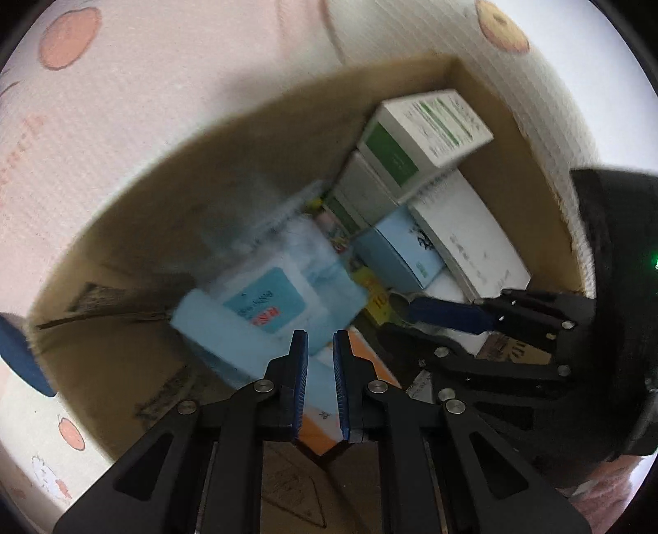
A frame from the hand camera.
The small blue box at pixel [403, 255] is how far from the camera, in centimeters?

17.0 centimeters

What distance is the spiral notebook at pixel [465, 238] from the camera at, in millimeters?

169 millimeters

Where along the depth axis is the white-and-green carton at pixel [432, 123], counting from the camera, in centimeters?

11.4 centimeters

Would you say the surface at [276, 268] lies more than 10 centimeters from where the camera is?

yes

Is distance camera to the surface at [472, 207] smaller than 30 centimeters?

yes

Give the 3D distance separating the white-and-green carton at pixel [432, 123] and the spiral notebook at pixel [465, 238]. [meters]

0.092 meters

